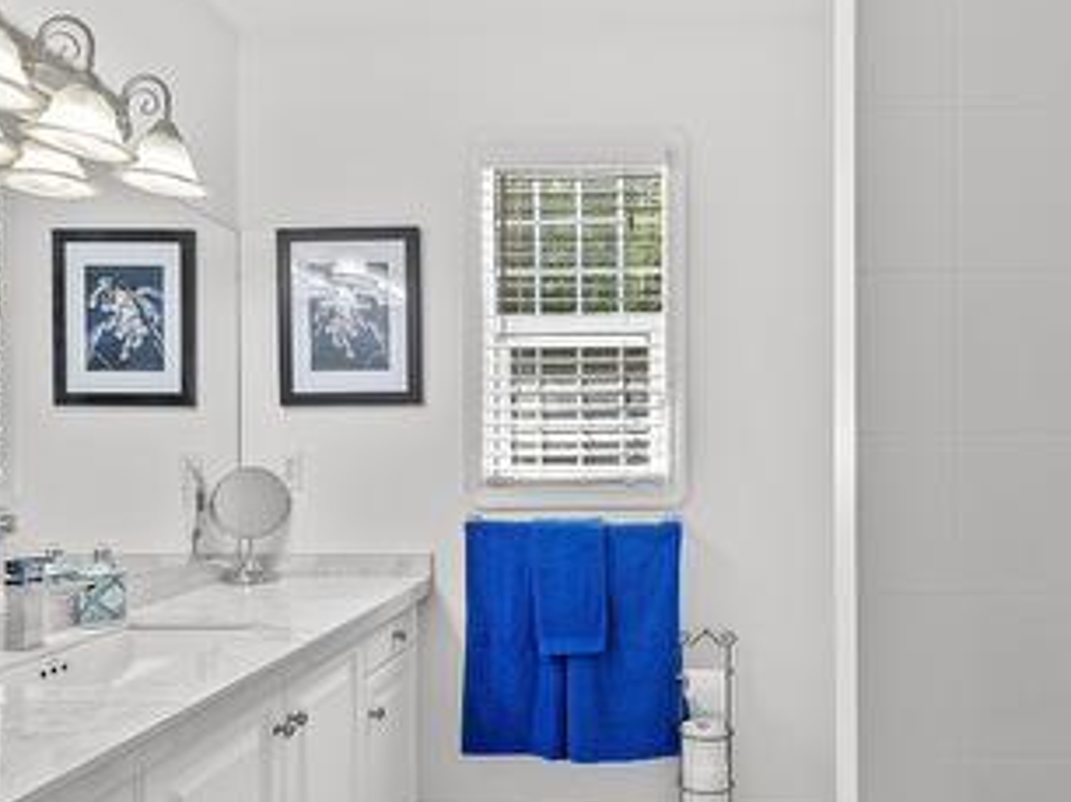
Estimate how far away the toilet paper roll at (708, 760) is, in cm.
288.7
